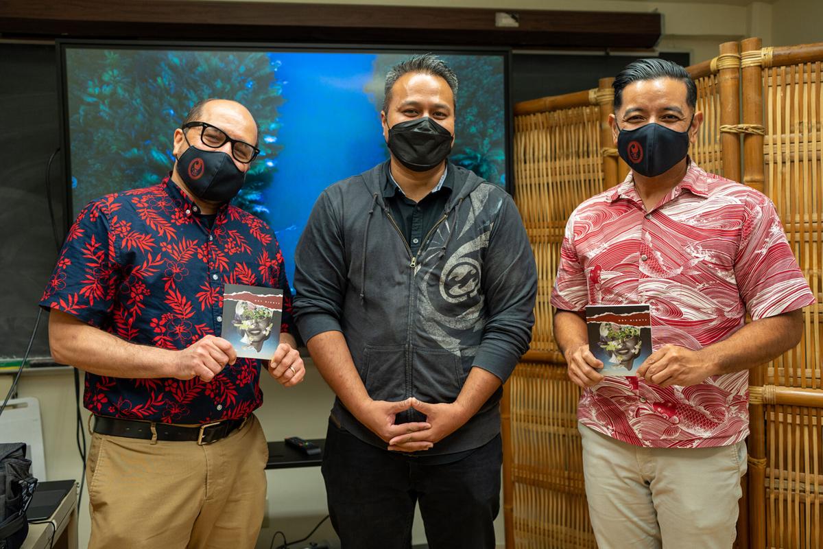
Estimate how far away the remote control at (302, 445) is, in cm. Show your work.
Edge pixels: (286, 438), (319, 454)
Real span parallel to the image plane ~ 16.3 cm
Apparent span = sqrt((319 - 286)**2 + (454 - 438)**2) = 37 px
Focal length ~ 630 px
Distance from the camera = focal length * real span / apparent span = 630 * 16.3 / 37 = 277.5 cm
